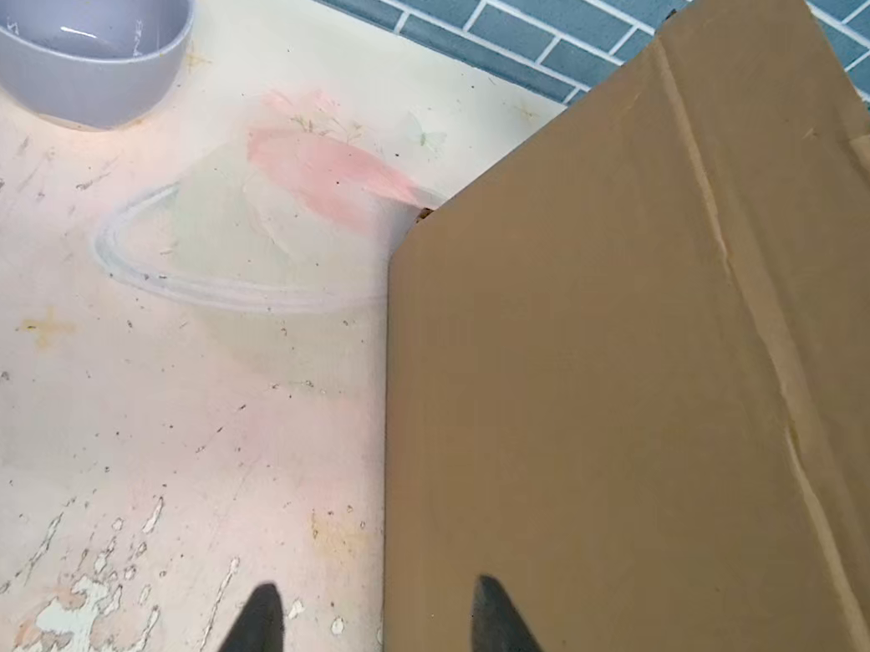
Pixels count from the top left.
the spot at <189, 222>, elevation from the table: 0.000 m
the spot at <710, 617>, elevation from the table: 0.190 m
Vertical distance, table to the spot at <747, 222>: 0.236 m
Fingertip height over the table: 0.213 m
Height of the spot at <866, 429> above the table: 0.241 m
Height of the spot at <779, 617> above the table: 0.207 m
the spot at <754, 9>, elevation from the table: 0.260 m
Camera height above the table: 0.310 m
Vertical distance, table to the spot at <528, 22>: 0.044 m
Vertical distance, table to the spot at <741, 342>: 0.222 m
